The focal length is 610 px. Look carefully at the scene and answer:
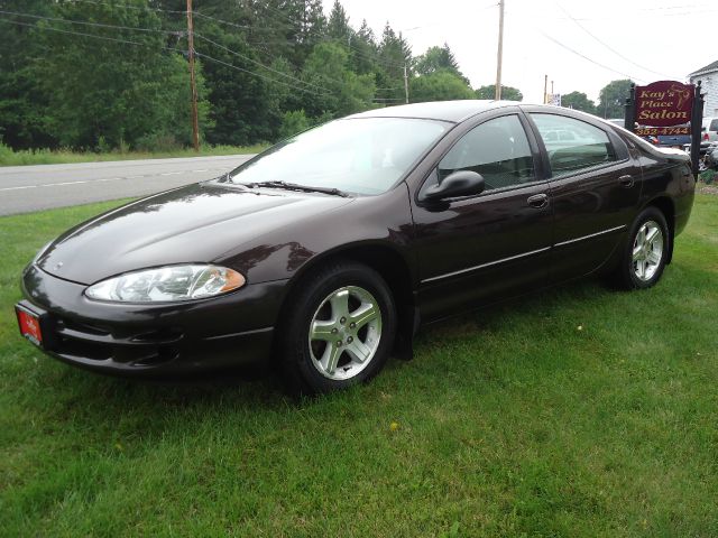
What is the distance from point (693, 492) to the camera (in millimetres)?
2246

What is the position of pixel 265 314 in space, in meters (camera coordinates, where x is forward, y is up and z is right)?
(2.56, -0.19, -0.39)

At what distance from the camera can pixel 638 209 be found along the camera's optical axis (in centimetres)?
440

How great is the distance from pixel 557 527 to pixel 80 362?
1.91 metres

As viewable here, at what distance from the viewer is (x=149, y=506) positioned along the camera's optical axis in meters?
2.12

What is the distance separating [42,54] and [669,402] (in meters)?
42.7

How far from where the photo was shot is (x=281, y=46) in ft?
200

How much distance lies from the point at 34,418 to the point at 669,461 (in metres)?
2.67

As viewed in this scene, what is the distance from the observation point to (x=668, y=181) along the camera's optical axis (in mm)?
4621

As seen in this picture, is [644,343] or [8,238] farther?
[8,238]

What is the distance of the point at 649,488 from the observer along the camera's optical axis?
7.43 ft

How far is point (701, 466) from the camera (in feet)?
7.91

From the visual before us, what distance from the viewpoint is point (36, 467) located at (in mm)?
2324

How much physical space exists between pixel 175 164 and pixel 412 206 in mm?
19109

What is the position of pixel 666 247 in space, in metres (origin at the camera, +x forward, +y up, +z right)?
(4.82, 0.17, 2.44)

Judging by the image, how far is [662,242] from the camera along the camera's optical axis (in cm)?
477

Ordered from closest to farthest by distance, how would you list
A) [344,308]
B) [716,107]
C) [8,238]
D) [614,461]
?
[614,461]
[344,308]
[8,238]
[716,107]

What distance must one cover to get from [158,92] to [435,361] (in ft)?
117

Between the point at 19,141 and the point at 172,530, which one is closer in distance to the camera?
the point at 172,530

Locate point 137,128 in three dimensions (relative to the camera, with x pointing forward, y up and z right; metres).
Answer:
(34.59, 8.00, -12.60)

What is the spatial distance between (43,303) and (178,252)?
2.09 ft

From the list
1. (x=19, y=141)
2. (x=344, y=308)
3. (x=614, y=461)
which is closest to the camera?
(x=614, y=461)

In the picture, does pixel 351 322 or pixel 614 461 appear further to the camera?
pixel 351 322
